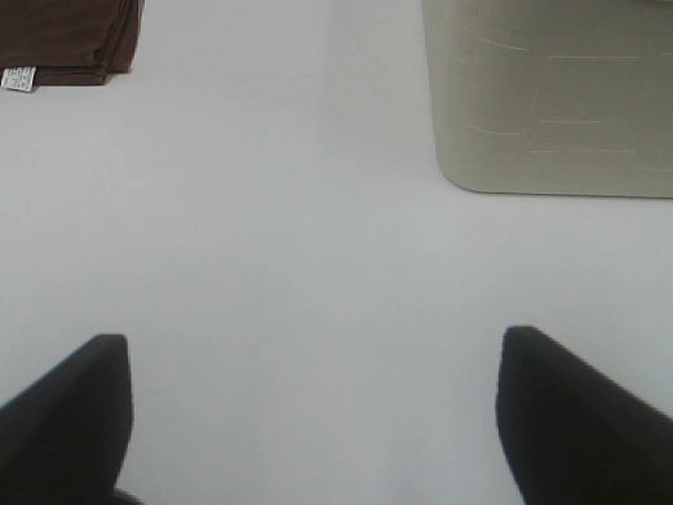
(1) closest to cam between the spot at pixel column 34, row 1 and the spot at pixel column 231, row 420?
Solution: The spot at pixel column 231, row 420
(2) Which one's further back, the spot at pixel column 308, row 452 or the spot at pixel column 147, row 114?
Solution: The spot at pixel column 147, row 114
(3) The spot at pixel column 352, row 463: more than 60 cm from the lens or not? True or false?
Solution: False
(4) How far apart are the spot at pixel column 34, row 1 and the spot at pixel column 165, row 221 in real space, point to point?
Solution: About 27.2 cm
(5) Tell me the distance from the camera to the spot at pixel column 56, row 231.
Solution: About 43.5 cm
